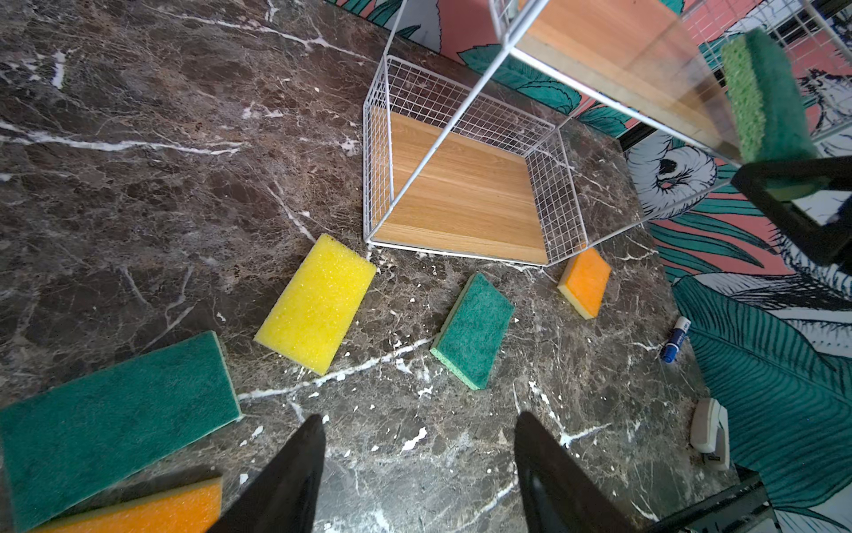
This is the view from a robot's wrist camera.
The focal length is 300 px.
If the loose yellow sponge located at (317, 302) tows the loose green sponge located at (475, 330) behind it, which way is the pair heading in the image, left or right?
Left

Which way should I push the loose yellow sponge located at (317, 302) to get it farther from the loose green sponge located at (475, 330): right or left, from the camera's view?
Left

